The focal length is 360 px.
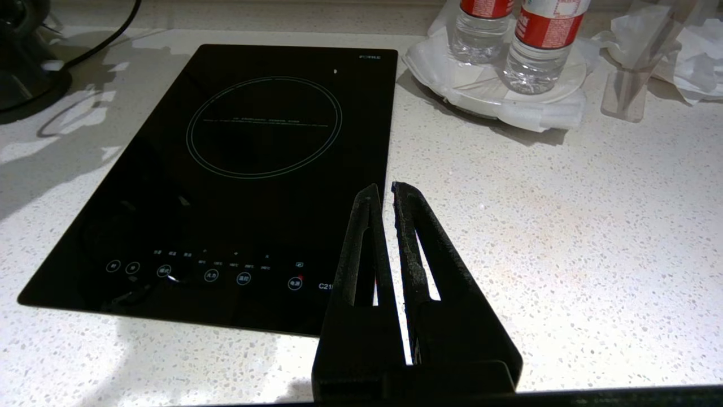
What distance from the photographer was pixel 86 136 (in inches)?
17.69

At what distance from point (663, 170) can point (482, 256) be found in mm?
237

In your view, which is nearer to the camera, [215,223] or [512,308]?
[512,308]

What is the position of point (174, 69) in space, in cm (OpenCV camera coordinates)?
(-27.1, -19.6, 53.2)

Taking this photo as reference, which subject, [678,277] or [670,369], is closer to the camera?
[670,369]

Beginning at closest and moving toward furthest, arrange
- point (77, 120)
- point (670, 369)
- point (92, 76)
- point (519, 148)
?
point (670, 369) < point (519, 148) < point (77, 120) < point (92, 76)

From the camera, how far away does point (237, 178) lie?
0.390 m

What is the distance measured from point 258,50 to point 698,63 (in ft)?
1.889

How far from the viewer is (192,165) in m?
0.405

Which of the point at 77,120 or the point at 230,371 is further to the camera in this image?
the point at 77,120

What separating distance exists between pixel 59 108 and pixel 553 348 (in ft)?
2.079

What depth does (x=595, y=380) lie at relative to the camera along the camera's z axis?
0.265 m

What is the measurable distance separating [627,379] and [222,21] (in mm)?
678

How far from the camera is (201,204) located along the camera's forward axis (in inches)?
14.55

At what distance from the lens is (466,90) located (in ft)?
1.387

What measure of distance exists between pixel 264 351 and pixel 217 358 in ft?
0.121

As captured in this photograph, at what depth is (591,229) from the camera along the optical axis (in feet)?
1.130

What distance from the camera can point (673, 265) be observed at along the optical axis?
319 mm

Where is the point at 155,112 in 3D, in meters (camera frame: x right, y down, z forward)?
(-0.263, -0.118, 0.467)

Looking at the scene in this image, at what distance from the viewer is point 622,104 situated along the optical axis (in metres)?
0.449

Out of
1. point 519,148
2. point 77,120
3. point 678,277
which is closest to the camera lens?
point 678,277

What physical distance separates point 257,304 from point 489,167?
0.272 m

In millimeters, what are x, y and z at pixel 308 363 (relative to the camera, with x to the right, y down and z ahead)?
(-40, 122, 278)
